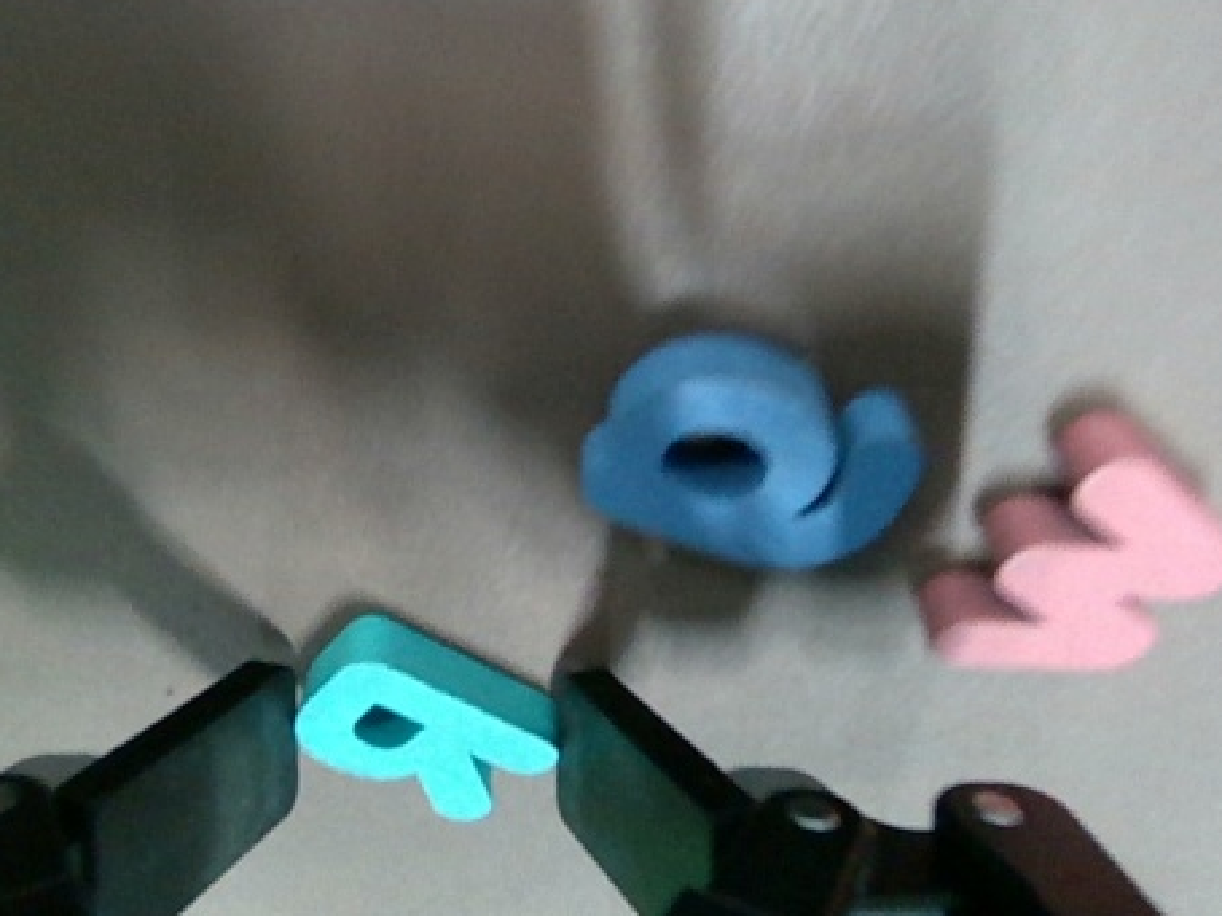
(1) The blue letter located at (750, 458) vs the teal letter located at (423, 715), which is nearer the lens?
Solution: The blue letter sits closer.
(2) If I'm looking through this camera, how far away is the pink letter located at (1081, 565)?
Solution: I'd say 11.4 cm.
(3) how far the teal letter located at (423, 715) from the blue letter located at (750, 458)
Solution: Roughly 5.8 cm in a straight line.
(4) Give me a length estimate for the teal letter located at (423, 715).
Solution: Best guess, 3.5 cm.
